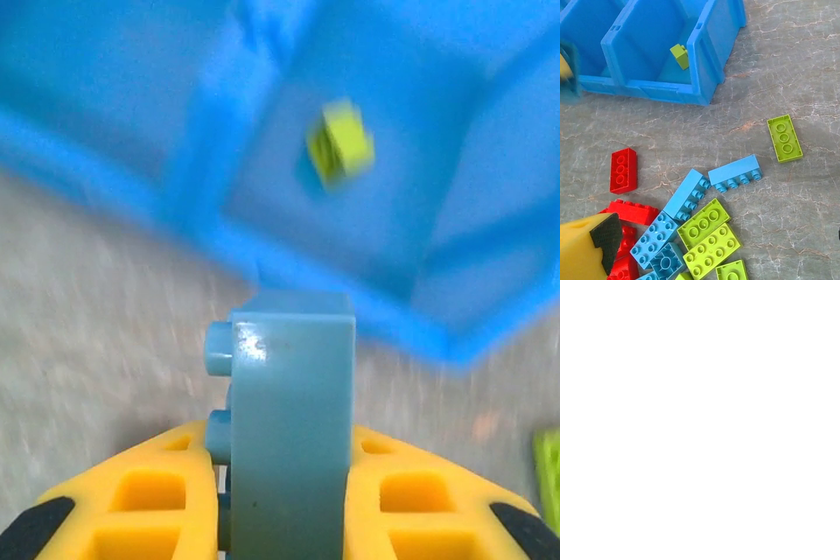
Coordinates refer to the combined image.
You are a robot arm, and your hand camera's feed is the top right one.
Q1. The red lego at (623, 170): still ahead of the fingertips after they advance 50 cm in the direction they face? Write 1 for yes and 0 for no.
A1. 0

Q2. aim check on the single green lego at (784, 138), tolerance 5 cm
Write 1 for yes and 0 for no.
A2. 0

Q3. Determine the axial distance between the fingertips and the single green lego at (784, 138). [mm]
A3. about 209 mm

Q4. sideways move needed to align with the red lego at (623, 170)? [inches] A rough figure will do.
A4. left: 6 in

